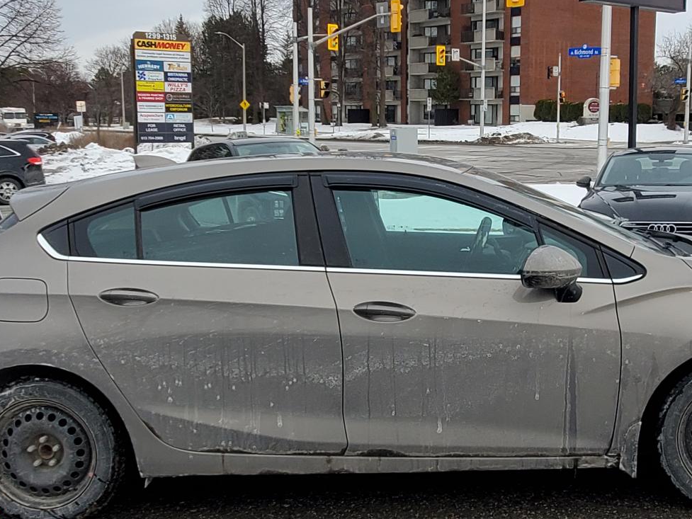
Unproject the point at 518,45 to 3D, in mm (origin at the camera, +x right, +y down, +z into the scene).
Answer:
(15957, -19857, 73598)

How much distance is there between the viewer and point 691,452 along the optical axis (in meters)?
3.40

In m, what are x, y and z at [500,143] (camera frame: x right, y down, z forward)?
(10.11, -7.61, 52.21)

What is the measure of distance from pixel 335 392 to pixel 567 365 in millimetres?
976

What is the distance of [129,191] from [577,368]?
82.5 inches

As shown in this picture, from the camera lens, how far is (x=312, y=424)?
3469mm

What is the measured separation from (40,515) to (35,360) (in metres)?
0.70

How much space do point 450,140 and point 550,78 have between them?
22.8m

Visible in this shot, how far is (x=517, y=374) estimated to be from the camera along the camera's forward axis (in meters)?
3.34

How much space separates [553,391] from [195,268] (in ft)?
5.25

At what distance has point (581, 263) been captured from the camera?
3.40m

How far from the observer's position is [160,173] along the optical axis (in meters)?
3.78

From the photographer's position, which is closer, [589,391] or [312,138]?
[589,391]

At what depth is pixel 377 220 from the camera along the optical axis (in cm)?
357

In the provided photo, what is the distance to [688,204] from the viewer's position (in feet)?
28.1

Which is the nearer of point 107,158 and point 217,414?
point 217,414

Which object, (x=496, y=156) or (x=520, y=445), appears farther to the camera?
(x=496, y=156)

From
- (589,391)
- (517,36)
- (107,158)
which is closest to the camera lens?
(589,391)

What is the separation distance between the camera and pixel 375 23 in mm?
79351

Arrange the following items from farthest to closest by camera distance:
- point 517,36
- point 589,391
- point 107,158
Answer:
point 517,36, point 107,158, point 589,391

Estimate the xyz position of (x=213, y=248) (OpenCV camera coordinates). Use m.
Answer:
(-0.57, -0.05, 3.60)

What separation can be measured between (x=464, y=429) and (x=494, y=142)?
50623 millimetres

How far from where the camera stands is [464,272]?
3426mm
